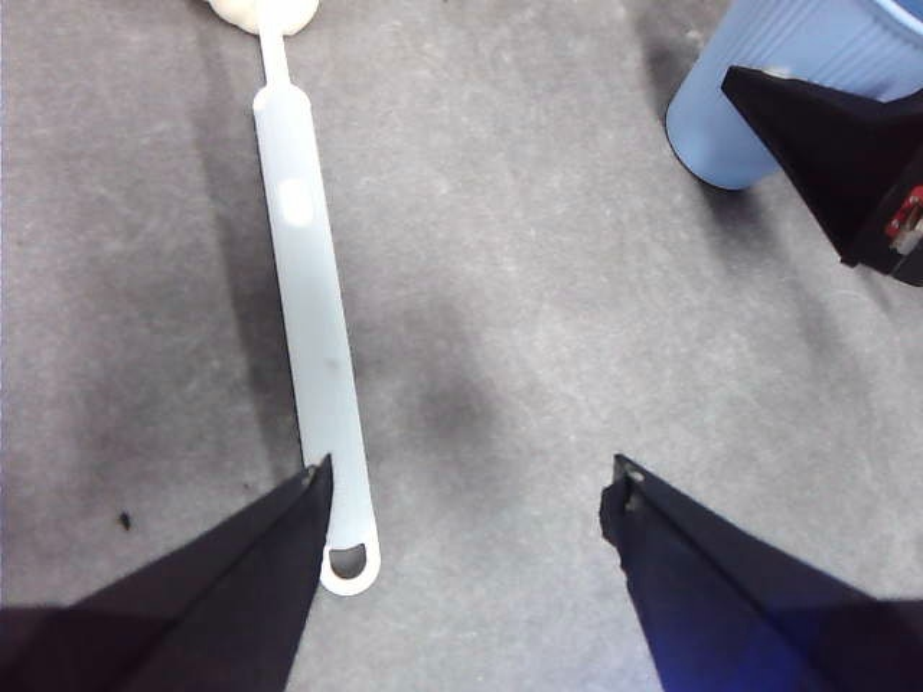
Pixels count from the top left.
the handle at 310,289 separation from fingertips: 4.2 inches
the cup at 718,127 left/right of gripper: right
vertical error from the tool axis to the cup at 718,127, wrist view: up by 2.4 inches
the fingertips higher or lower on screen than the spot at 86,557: higher
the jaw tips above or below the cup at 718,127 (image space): below
